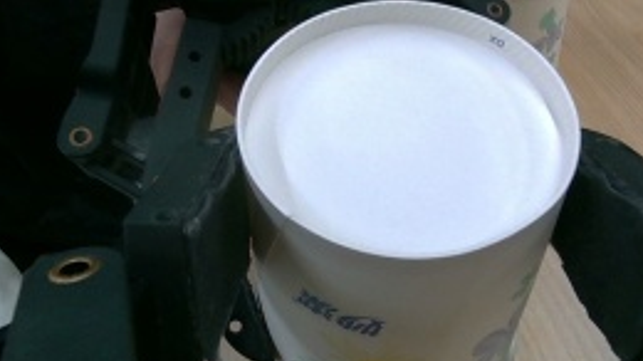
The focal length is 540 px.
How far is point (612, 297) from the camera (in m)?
0.078
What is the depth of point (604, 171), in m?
0.081
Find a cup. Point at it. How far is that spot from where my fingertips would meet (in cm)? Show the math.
Where the fingertips would meet: pixel (397, 167), depth ~ 11.2 cm
Cup: pixel (409, 132), depth ~ 8.6 cm
Ahead = object depth - fingertip depth = 8.6 - 11.2 = -2.6 cm
Right of the fingertips ~ 0.0 cm
Down from the fingertips ~ -0.7 cm
Straight-line distance = sqrt(ahead**2 + right**2 + down**2) = sqrt((-2.6)**2 + 0.0**2 + (-0.7)**2) = 2.7 cm
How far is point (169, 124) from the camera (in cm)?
13.3
